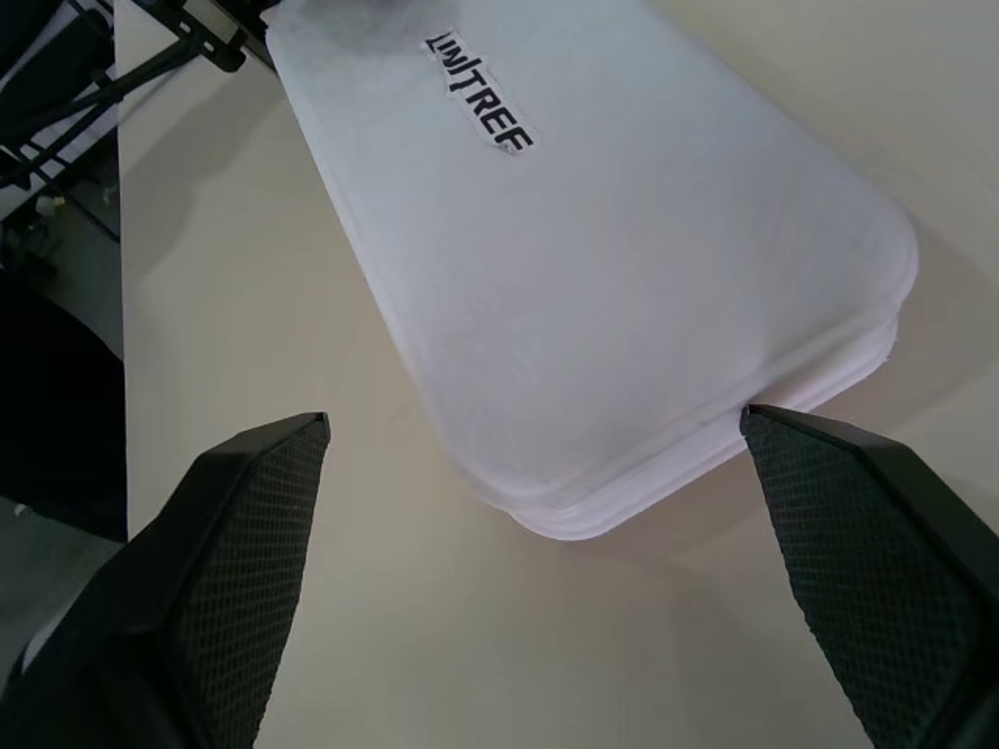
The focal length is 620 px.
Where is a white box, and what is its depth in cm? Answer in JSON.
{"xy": [625, 234], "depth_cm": 11.0}
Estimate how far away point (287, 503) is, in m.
0.083
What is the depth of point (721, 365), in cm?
9.4
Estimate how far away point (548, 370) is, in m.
0.103
